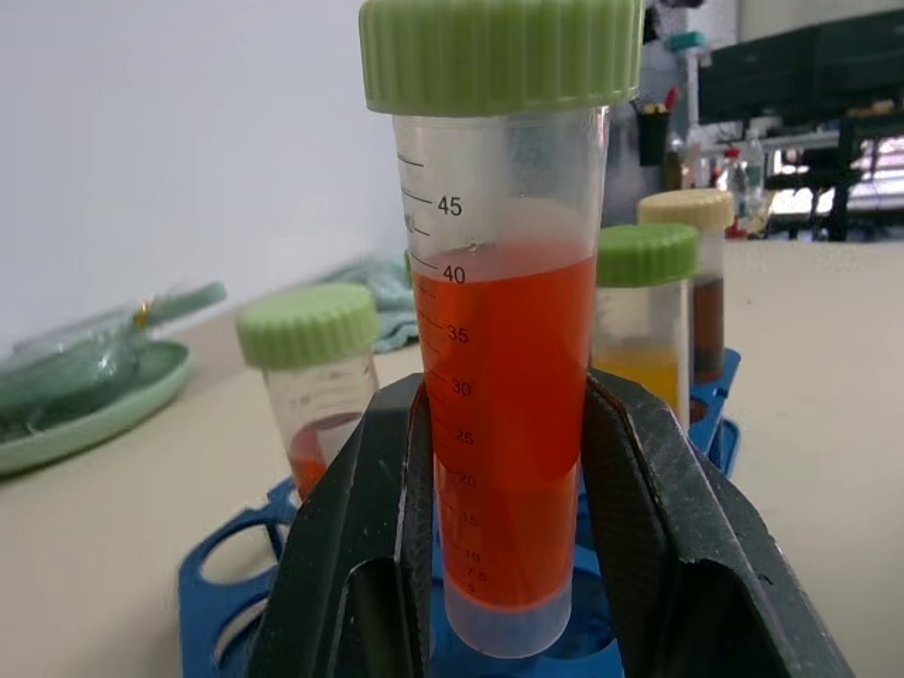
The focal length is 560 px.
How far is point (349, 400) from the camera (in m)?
0.139
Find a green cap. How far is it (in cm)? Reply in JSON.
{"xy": [321, 324], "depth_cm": 13.0}
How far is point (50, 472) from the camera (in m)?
0.335
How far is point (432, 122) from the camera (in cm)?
6.5
